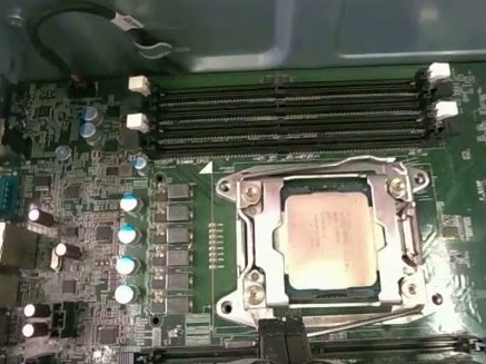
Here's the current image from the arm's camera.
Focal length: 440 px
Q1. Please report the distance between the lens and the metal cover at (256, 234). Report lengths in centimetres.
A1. Around 20 cm.

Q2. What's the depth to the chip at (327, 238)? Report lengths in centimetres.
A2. It's roughly 20 cm from the lens.

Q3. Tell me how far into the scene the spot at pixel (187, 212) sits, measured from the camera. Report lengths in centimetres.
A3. About 21 cm.

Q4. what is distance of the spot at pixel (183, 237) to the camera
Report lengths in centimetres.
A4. 20 cm from the camera.

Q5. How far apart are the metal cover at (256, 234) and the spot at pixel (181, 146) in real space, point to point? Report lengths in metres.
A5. Close to 0.06 m.

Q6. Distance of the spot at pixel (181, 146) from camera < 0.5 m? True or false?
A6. true

